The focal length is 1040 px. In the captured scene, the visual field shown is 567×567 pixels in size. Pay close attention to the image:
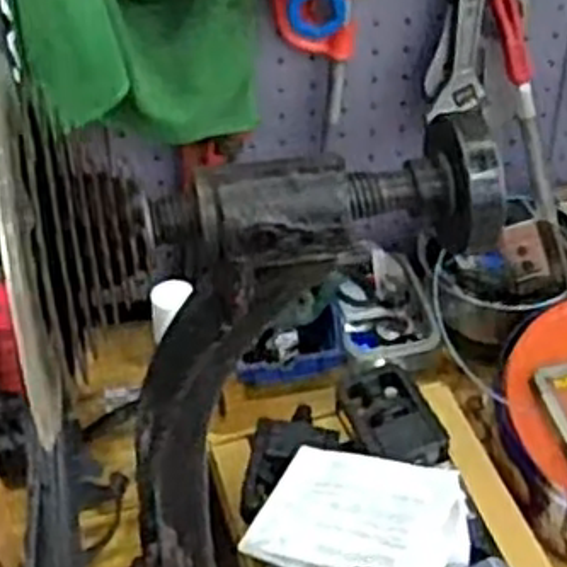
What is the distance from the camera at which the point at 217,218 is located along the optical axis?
15.50 inches

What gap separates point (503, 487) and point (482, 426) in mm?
136

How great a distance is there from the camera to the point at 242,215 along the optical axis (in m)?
0.393

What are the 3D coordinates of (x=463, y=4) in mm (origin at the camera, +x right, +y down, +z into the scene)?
(159, -246, 893)

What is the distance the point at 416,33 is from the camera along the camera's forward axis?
37.48 inches

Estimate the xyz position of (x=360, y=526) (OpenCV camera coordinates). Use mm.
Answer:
(57, 178, 777)

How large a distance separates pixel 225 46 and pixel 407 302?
364mm

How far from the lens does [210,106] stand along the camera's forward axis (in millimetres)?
881

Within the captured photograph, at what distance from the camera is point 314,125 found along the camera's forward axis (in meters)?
0.999

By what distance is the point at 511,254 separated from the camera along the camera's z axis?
3.280ft

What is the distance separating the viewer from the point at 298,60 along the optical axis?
3.135 feet

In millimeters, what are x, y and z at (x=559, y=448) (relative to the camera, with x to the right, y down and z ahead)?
(233, 139, 873)

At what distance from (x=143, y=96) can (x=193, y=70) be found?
47 millimetres

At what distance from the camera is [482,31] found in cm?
92.1

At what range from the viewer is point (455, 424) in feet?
2.967
